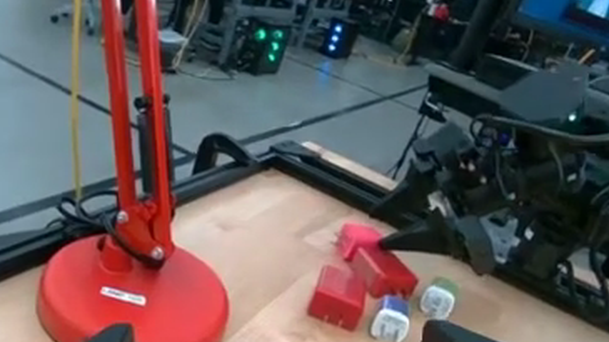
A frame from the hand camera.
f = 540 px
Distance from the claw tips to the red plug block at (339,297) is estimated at 37 cm.
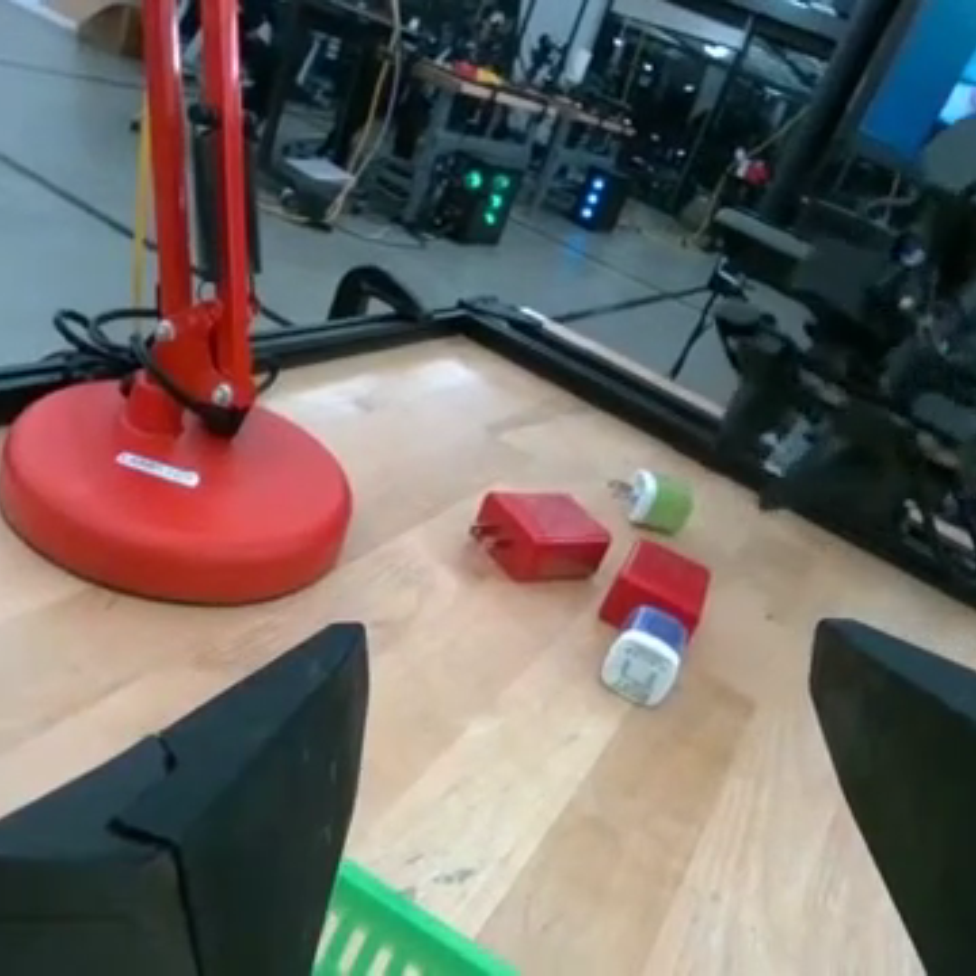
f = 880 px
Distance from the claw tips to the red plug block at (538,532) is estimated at 32 cm.
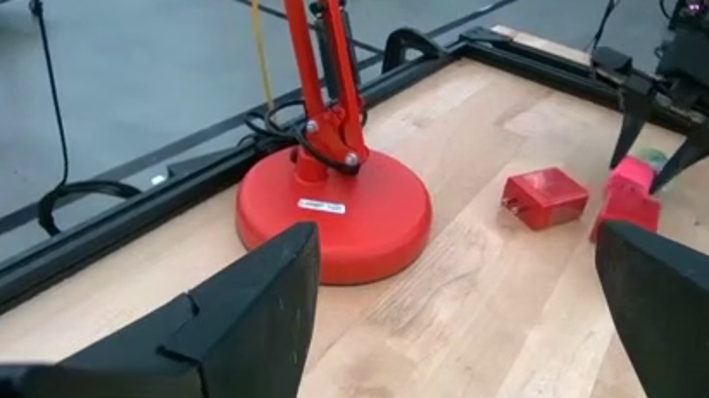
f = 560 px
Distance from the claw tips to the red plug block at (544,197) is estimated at 36 cm.
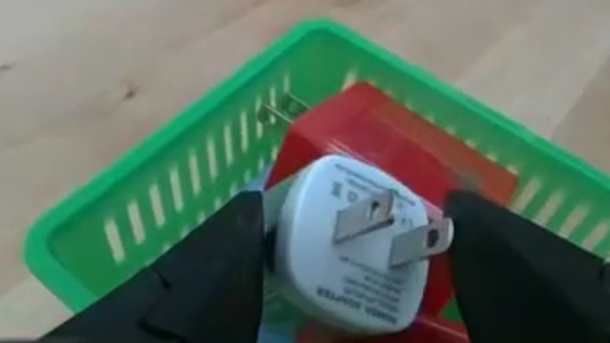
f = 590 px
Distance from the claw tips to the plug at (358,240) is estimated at 1 cm.
